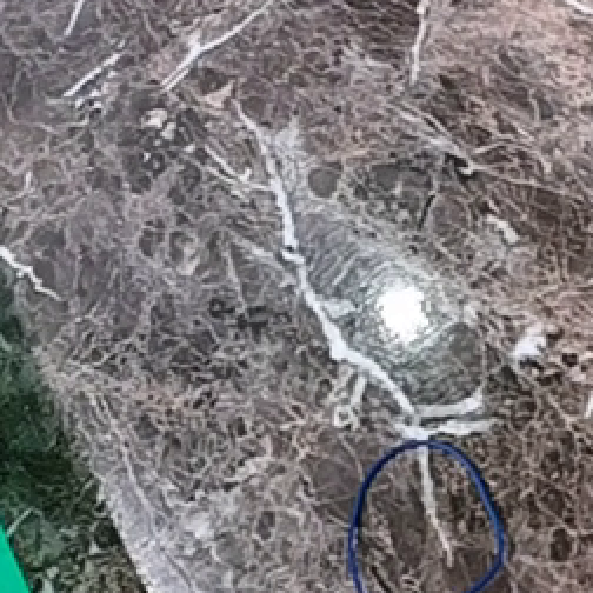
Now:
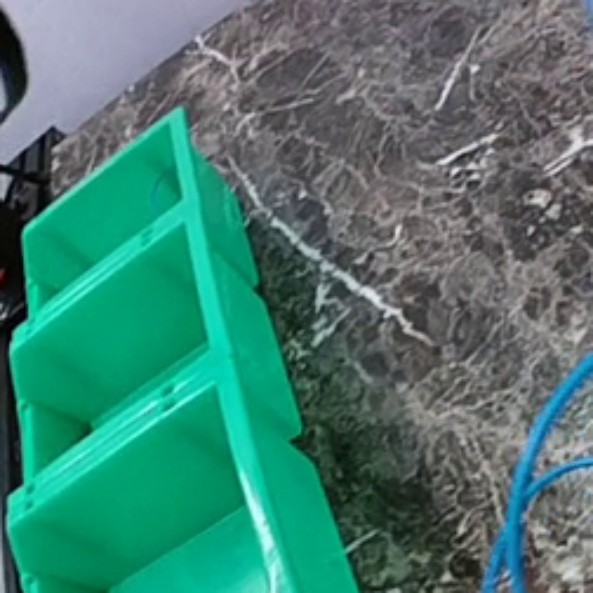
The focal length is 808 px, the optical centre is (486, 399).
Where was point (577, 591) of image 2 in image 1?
[210, 548]
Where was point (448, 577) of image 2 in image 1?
[95, 549]
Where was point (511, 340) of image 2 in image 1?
[129, 282]
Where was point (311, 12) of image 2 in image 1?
out of view
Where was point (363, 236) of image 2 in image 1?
out of view
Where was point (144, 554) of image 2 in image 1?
out of view
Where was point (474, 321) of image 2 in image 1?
[95, 267]
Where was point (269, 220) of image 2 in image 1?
out of view
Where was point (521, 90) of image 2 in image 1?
out of view
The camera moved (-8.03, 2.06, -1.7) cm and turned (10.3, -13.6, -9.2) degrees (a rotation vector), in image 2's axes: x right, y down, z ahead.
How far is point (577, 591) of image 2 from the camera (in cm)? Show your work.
Same point in image 1: (210, 548)
Lens distortion: too large to triangulate
Estimated depth ≈ 30.2 cm
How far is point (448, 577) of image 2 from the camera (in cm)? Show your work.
Same point in image 1: (95, 549)
Lens distortion: too large to triangulate
Estimated depth ≈ 32.5 cm
